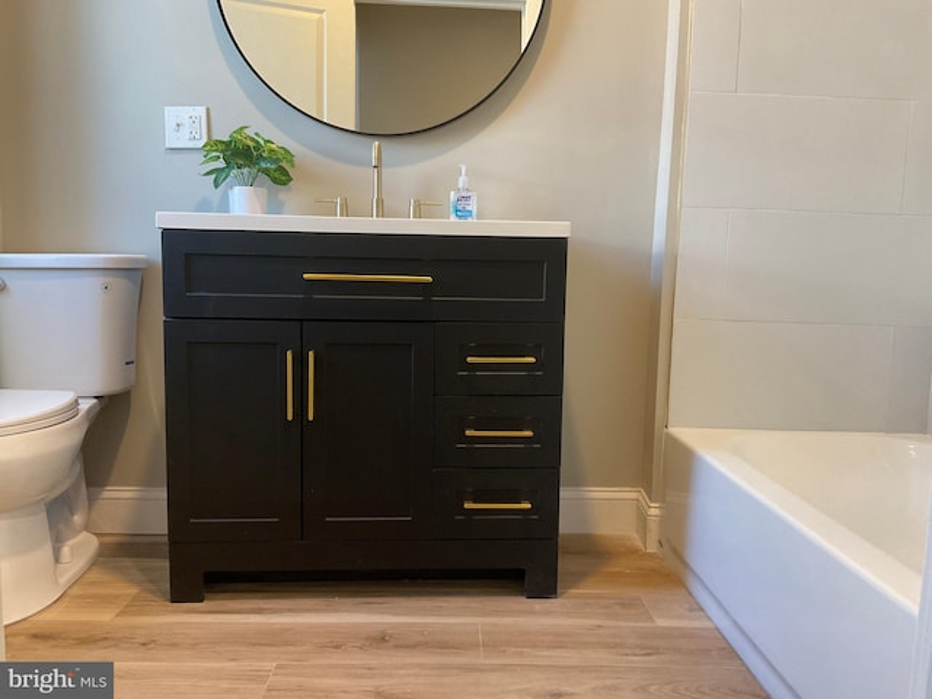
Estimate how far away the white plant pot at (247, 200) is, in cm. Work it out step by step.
Opposite edges: (228, 200), (267, 200)
Actual span ~ 9.9 cm
Span in the image = 267 - 228 = 39 px
Focal length ~ 670 px
Depth = focal length * actual span / span in the image = 670 * 9.9 / 39 = 170.1 cm
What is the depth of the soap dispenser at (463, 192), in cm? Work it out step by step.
Opposite edges: (463, 164), (463, 220)
Actual span ~ 14.3 cm
Span in the image = 220 - 164 = 56 px
Depth = focal length * actual span / span in the image = 670 * 14.3 / 56 = 171.1 cm
